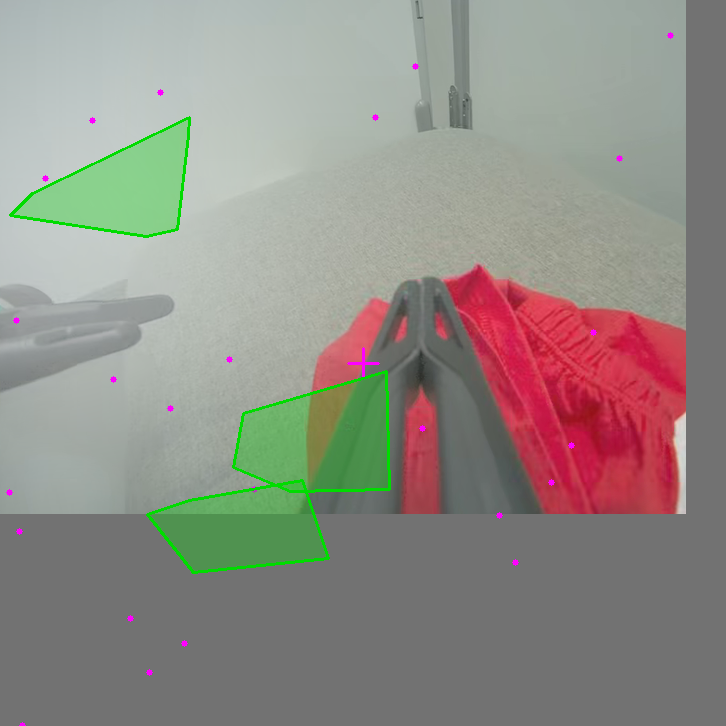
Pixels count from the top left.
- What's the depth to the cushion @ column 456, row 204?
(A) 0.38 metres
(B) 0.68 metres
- (A)
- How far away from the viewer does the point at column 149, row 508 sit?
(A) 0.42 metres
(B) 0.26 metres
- (B)
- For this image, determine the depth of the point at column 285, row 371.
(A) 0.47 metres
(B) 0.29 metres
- (B)
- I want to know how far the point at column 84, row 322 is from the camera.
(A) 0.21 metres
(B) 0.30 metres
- (A)
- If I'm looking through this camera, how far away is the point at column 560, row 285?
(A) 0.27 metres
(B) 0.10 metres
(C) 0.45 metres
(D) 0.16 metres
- (A)
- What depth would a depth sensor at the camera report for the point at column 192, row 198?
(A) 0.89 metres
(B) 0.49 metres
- (A)
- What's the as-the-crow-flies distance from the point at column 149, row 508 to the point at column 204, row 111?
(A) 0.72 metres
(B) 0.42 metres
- (A)
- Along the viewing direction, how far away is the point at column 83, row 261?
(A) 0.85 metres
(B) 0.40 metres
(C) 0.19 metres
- (A)
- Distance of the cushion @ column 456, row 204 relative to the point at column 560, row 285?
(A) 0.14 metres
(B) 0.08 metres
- (A)
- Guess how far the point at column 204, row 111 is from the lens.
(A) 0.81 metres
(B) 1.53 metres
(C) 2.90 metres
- (A)
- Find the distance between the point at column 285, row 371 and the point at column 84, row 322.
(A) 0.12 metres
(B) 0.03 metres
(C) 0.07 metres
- (A)
